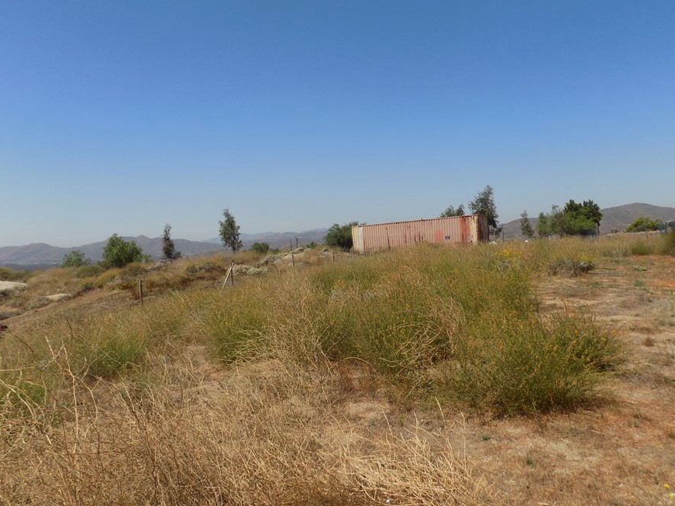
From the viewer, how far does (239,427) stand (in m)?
2.68

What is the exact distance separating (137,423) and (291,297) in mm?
3980

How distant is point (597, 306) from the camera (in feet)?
27.1

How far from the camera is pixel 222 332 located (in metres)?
6.12

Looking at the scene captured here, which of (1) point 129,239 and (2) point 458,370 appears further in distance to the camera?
(1) point 129,239

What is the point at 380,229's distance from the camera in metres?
33.4

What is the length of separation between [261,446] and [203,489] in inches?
16.2

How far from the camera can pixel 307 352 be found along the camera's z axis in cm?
501

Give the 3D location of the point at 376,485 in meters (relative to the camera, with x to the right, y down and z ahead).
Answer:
(0.23, 1.42, 2.45)

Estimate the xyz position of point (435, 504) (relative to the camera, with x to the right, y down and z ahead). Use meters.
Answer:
(0.56, 1.43, 2.30)

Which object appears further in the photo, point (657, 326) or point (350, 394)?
point (657, 326)

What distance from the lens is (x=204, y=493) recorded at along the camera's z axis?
219 cm

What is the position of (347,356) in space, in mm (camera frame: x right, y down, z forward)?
(134, 1421, 5432)

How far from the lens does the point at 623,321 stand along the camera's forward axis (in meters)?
6.99

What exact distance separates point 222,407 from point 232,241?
48.0 meters

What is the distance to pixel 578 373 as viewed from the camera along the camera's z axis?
13.8ft

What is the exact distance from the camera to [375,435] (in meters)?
3.64

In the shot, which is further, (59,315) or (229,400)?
(59,315)

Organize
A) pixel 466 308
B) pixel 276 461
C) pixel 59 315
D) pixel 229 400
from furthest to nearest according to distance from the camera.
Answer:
pixel 59 315, pixel 466 308, pixel 229 400, pixel 276 461

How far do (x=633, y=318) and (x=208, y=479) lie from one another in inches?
303

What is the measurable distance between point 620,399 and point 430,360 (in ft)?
6.24

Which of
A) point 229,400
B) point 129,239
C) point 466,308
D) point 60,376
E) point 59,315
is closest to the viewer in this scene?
point 229,400

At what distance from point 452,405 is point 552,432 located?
0.91m
